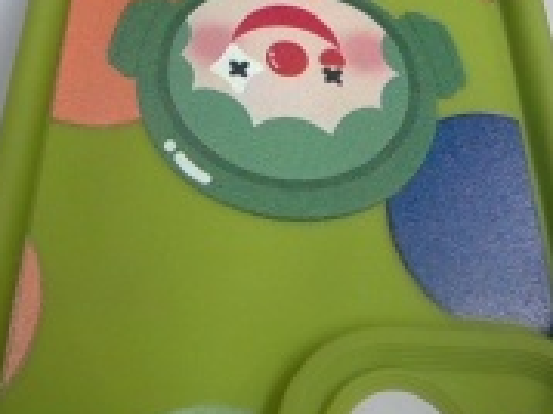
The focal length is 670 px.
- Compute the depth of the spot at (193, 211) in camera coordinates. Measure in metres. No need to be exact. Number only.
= 0.07
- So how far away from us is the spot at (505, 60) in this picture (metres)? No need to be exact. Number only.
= 0.09
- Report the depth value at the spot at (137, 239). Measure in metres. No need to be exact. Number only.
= 0.07
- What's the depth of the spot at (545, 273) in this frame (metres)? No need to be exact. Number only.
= 0.07
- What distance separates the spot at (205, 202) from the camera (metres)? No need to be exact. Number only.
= 0.07
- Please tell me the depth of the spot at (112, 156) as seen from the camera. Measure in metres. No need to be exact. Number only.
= 0.07
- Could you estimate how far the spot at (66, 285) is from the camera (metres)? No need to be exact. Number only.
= 0.07
